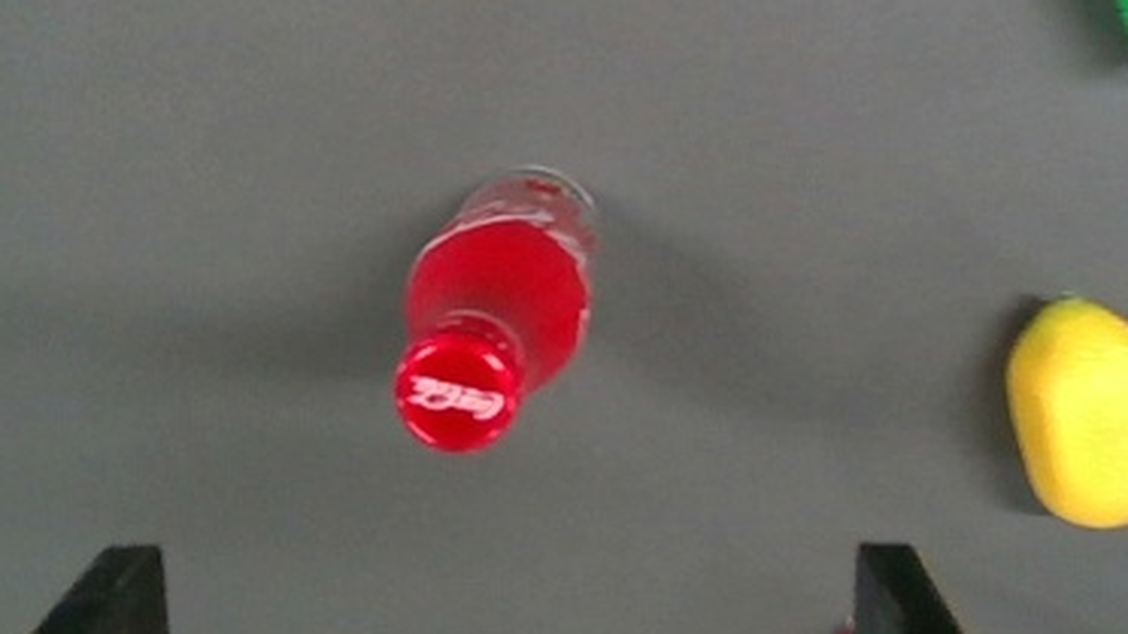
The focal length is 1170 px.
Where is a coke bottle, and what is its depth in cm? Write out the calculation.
Location: (501, 286)
Edge pixels: (406, 297), (586, 323)
Size in the image = √((586 - 406)² + (323 - 297)²) = 182 px
True size ≈ 5.2 cm
Distance from the camera = focal length · true size / size in the image = 1170 · 5.2 / 182 = 33.4 cm
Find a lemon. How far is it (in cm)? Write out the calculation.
Location: (1093, 408)
Edge pixels: (1066, 298), (1122, 522)
Size in the image = √((1122 - 1066)² + (522 - 298)²) = 231 px
True size ≈ 8.0 cm
Distance from the camera = focal length · true size / size in the image = 1170 · 8.0 / 231 = 40.5 cm
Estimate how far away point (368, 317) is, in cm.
44.8
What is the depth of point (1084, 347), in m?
0.406
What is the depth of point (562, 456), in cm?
45.3
